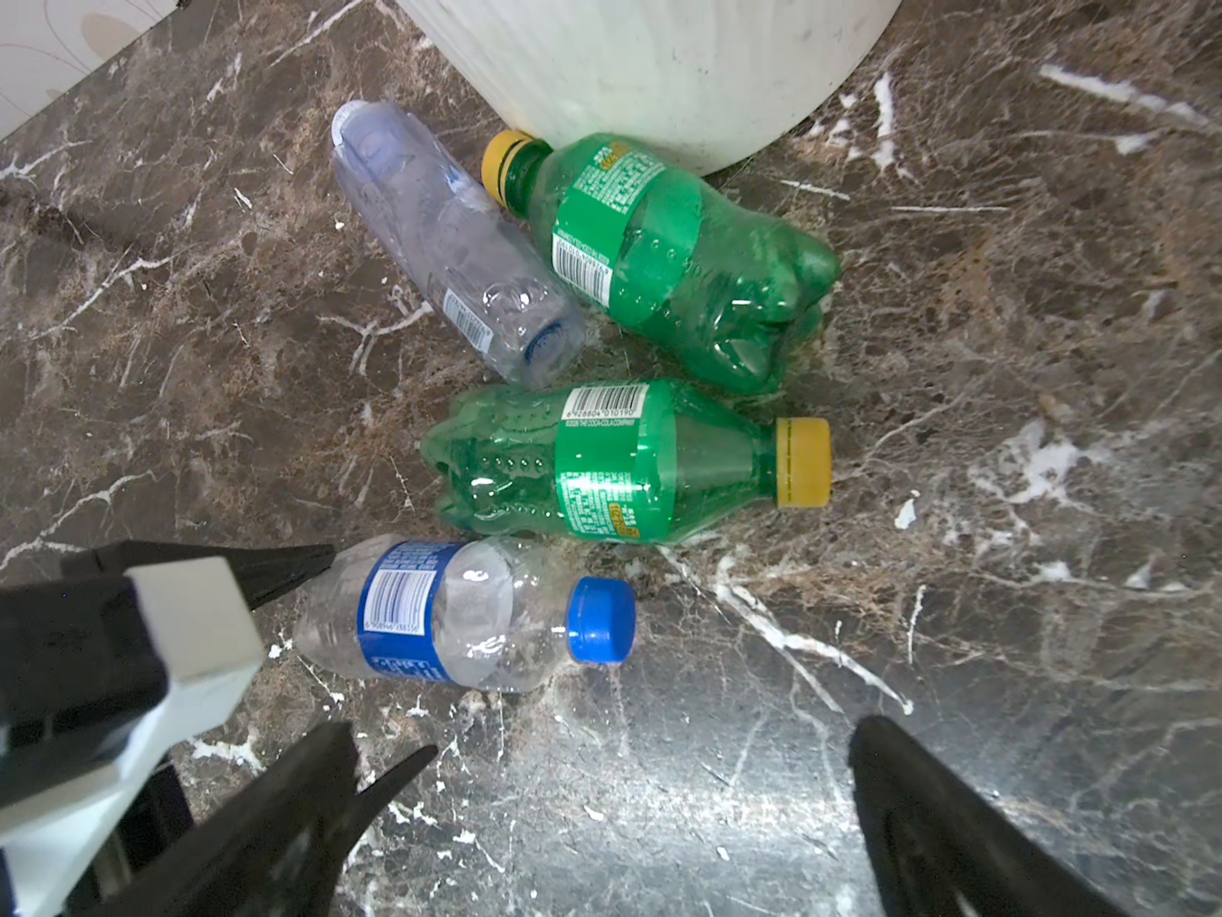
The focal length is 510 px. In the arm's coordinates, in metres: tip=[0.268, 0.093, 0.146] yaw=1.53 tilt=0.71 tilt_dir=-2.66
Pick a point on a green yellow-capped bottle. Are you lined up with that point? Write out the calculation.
Green yellow-capped bottle: at (693, 269)
Going straight down, the gripper lands at: (722, 621)
Error right in the picture ≈ 0.003 m
Error up in the picture ≈ 0.121 m
Picture right, in the arm's axes = (cos(yaw), sin(yaw)) = (cos(1.53), sin(1.53)) = (0.041, 0.999)
Picture up, in the arm's axes = (-sin(yaw), cos(yaw)) = (-0.999, 0.041)
Move = error right * picture right + error up * picture up = 0.003 * (0.041, 0.999) + 0.121 * (-0.999, 0.041) = (-0.121, 0.008) m
New position = tip + move = (0.268, 0.093) + (-0.121, 0.008) = (0.147, 0.101) m
Length of the move = sqrt((-0.121)^2 + 0.008^2) = 0.121 m
Lined up (within 0.02 m)? 0.121 >= 0.02, so no
